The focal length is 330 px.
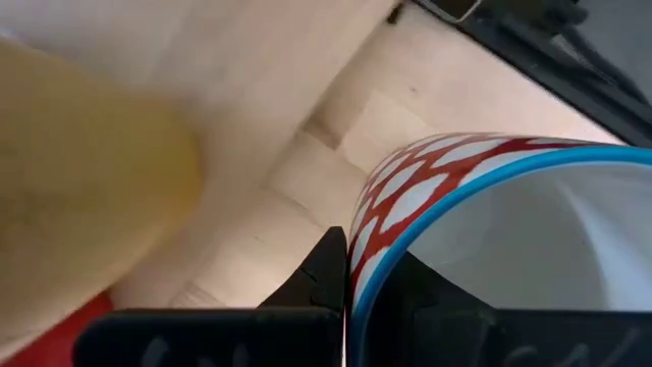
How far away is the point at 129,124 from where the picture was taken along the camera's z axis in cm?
10.1

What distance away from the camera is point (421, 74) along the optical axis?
189mm

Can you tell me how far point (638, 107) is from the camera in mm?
181

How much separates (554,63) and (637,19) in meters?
0.042

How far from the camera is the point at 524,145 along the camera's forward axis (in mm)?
73

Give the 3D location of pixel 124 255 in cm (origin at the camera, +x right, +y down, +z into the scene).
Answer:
(-6.7, 2.3, 10.7)

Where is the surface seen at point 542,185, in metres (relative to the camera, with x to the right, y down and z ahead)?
(0.074, 0.000, 0.113)

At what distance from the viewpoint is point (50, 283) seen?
0.248 ft

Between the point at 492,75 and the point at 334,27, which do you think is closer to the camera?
the point at 334,27

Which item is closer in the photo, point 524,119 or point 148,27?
point 148,27

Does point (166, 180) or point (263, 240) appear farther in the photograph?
point (263, 240)

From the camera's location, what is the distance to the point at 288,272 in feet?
0.695

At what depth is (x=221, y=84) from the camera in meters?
0.155

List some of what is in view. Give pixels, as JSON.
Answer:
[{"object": "red-and-white mug", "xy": [479, 224]}]

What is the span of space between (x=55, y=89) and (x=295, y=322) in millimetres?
83

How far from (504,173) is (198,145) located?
131mm

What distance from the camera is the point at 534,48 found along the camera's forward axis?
0.594ft
